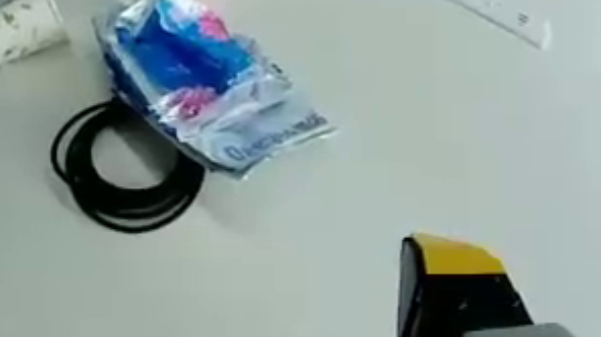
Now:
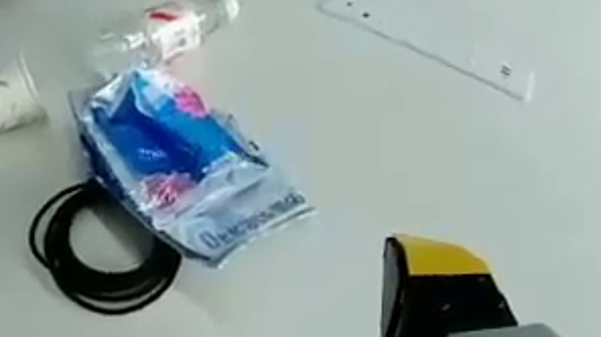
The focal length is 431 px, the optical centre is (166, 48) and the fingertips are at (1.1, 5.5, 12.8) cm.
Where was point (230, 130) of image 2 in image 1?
[253, 54]
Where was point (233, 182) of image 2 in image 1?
[258, 98]
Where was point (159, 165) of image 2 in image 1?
[184, 80]
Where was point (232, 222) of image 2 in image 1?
[256, 137]
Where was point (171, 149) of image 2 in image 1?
[196, 65]
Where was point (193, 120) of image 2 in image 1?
[217, 42]
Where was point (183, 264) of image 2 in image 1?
[207, 178]
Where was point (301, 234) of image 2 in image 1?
[323, 153]
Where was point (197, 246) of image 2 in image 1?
[222, 159]
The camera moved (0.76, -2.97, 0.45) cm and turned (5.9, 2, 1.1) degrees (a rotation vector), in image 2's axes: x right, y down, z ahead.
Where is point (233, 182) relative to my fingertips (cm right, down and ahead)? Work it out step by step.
In image 1: (258, 98)
Lens distortion: too large to triangulate
Depth ≈ 28.1 cm
Right of the camera ≈ 4.6 cm
Down from the camera ≈ 9.1 cm
Offset = (right, down, depth) - fingertips = (4.6, 9.1, 28.1) - (1.1, 5.5, 12.8) = (3.5, 3.6, 15.3) cm
Is that point where the fingertips would close? no
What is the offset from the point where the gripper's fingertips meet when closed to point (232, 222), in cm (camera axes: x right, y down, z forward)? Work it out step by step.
In image 1: (256, 137)
Lens distortion: too large to triangulate
Depth ≈ 26.5 cm
Right of the camera ≈ 4.3 cm
Down from the camera ≈ 11.5 cm
Offset = (right, down, depth) - fingertips = (4.3, 11.5, 26.5) - (1.1, 5.5, 12.8) = (3.2, 6.0, 13.7) cm
Is that point where the fingertips would close? no
